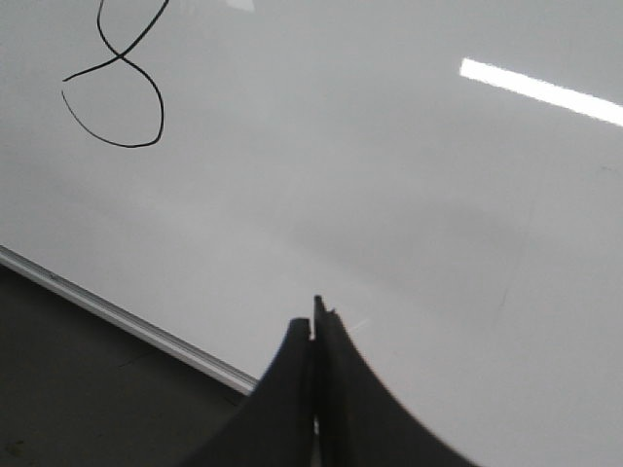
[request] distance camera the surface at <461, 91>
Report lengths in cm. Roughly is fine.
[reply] 30 centimetres
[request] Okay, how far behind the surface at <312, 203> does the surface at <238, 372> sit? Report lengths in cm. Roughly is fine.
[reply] 6 centimetres
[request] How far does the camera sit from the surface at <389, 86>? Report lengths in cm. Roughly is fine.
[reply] 31 centimetres
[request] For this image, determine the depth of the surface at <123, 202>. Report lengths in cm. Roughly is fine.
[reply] 41 centimetres
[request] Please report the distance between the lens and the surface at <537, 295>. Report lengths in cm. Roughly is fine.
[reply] 31 centimetres
